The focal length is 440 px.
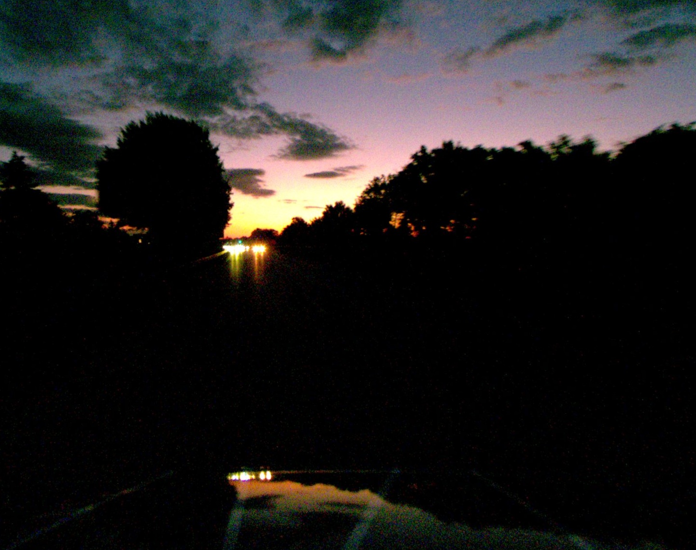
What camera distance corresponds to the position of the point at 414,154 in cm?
5381

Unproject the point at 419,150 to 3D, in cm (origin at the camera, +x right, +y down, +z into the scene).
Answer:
(797, -1477, 5388)

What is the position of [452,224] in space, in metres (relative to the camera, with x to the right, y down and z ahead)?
(10.55, -5.62, 50.34)

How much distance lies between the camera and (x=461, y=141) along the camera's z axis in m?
54.0

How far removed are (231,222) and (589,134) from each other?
45.7 metres

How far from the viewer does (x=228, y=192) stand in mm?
50477

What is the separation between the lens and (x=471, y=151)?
4441 centimetres

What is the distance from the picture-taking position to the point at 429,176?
50877 millimetres

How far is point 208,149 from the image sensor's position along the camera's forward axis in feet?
111

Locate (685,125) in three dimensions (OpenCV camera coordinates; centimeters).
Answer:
(3391, -1582, 5372)

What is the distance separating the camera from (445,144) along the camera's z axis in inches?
2036

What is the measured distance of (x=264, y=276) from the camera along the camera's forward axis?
21104mm

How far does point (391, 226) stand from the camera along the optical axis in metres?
63.3

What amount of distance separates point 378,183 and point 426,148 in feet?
44.2
